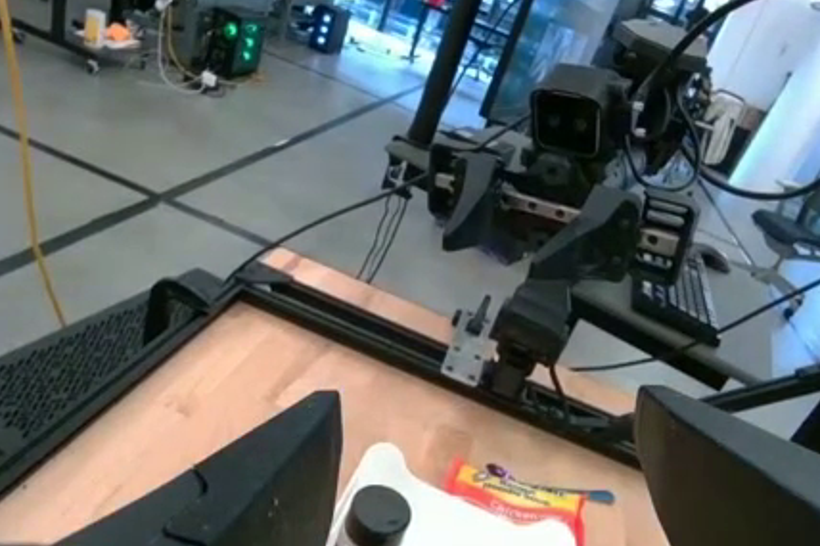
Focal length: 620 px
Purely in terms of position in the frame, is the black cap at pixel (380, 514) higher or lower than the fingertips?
lower

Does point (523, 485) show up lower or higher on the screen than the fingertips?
lower

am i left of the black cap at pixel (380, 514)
no

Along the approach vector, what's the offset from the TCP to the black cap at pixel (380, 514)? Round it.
10 in

